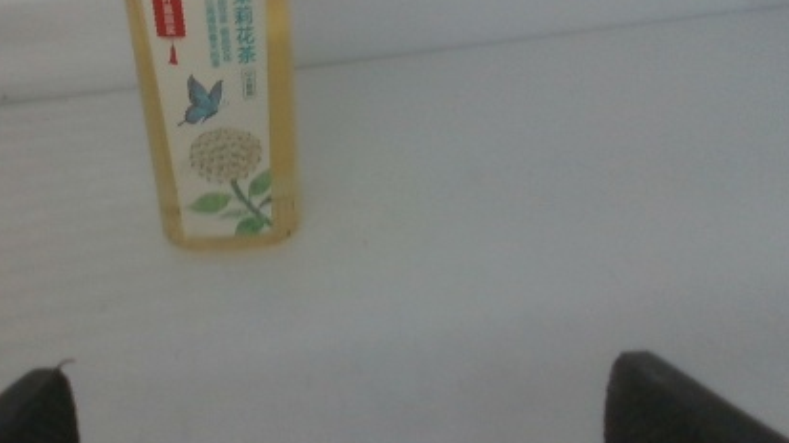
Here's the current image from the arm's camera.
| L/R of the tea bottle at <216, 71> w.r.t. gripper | Left. |
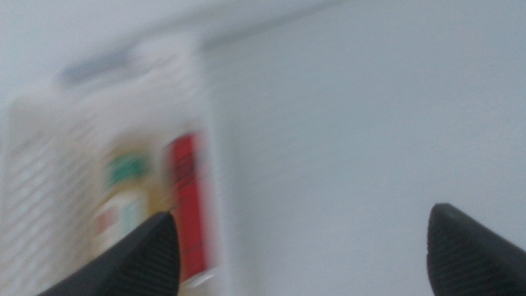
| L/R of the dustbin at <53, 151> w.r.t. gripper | Left. |
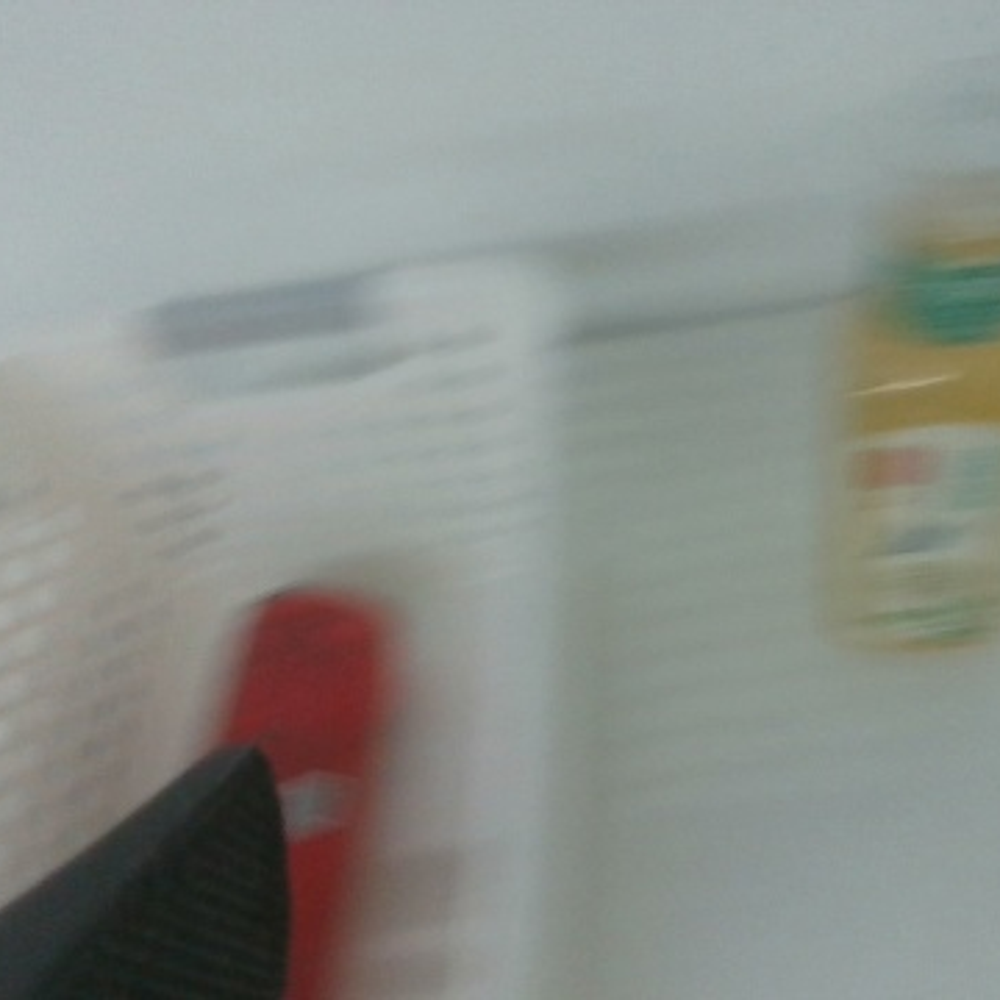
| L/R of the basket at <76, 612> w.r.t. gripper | Left. |
